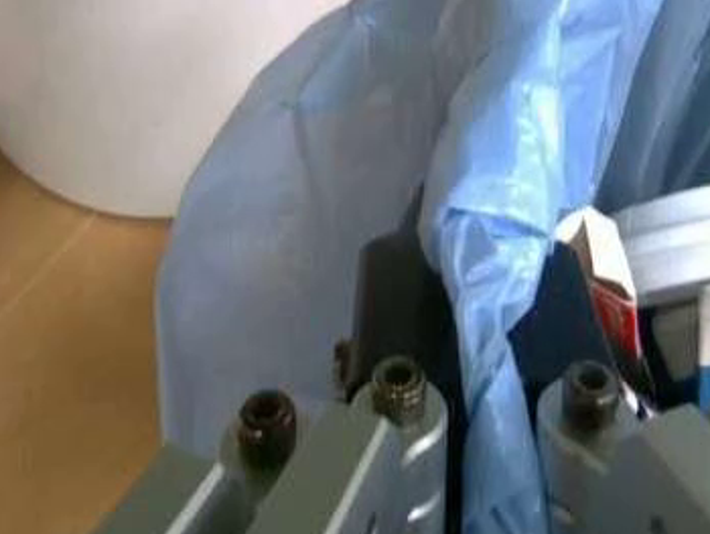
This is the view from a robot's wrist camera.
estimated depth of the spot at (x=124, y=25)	14.1 inches
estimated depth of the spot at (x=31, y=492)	17.2 inches
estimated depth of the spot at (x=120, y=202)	19.0 inches
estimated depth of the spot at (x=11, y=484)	17.3 inches
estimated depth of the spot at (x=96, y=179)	18.4 inches
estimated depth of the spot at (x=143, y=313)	19.0 inches
